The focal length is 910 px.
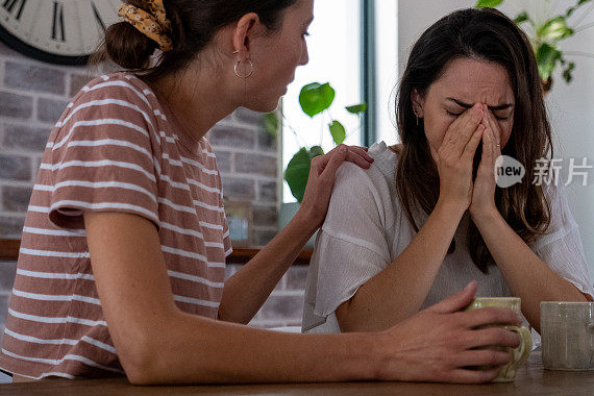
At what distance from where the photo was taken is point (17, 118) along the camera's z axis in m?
2.72

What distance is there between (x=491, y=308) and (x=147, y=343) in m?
0.38

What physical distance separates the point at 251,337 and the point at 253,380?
0.15 feet

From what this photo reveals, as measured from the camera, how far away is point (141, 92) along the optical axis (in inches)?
47.1

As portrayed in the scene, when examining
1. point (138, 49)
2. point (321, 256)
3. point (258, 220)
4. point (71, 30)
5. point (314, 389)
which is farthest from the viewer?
point (258, 220)

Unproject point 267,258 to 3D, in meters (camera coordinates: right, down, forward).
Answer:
(-0.05, 0.10, 1.57)

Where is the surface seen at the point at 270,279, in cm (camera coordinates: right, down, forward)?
(-5, 14, 156)

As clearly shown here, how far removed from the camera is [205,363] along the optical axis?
946 millimetres

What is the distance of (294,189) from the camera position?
298 centimetres

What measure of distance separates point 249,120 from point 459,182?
183 cm

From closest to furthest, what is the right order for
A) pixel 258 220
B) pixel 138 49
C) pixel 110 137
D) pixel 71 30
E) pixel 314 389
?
pixel 314 389
pixel 110 137
pixel 138 49
pixel 71 30
pixel 258 220

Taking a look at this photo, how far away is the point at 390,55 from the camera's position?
13.2 ft

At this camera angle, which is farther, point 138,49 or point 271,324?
point 271,324

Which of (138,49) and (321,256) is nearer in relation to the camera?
(138,49)

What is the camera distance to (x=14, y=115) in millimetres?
2710

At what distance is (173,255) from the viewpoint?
4.02ft

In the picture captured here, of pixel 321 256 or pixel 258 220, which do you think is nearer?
pixel 321 256

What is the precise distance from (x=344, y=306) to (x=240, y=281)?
184 mm

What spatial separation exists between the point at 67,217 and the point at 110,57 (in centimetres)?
33

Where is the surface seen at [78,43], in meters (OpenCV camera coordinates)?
(-0.69, -0.49, 2.88)

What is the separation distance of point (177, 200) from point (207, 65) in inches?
8.4

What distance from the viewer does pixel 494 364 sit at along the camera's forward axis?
3.23 feet

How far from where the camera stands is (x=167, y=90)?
132 centimetres
